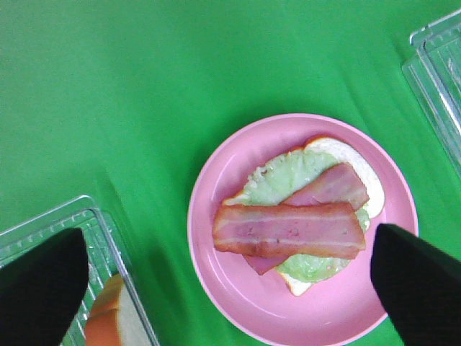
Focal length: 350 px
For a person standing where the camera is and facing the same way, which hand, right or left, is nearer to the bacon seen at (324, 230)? right
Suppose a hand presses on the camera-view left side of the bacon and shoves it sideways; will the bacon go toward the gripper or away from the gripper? away from the gripper
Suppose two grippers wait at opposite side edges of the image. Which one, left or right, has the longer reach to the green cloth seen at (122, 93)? right
